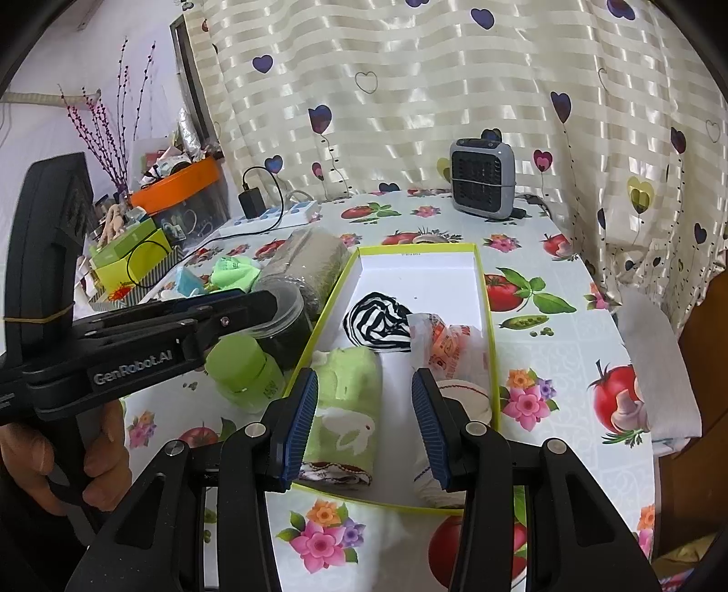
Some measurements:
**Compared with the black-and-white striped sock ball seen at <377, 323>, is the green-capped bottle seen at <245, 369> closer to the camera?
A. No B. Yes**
B

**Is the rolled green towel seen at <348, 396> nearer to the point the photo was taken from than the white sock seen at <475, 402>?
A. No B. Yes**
A

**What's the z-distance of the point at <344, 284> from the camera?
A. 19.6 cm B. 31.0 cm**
B

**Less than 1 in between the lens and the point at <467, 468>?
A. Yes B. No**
B

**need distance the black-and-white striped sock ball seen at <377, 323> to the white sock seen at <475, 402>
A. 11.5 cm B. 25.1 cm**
A

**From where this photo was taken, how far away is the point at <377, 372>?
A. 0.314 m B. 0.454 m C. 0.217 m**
C

